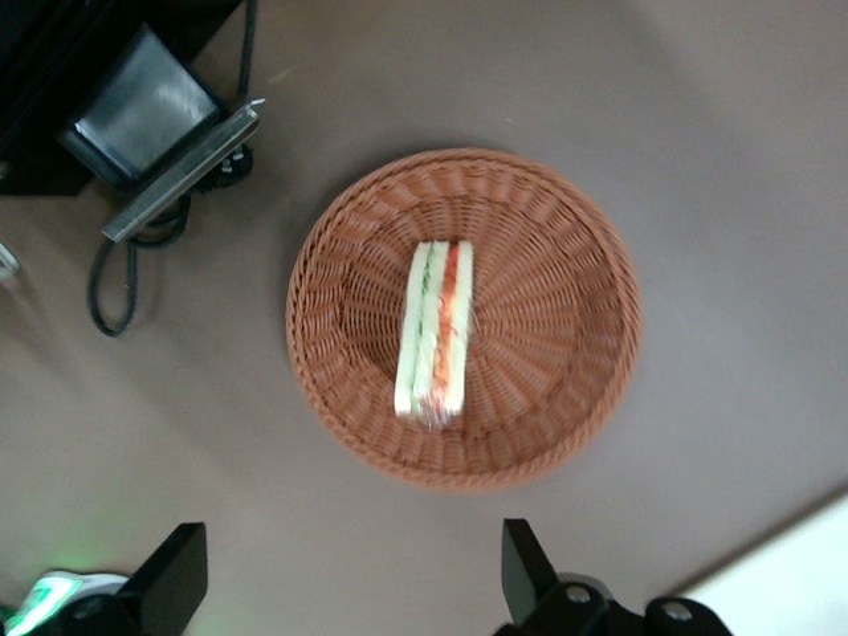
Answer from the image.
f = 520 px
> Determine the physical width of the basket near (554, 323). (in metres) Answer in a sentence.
The real width of the basket near (554, 323) is roughly 0.297 m.
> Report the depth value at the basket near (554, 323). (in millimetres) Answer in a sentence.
The basket near (554, 323) has a depth from the camera of 468 mm.
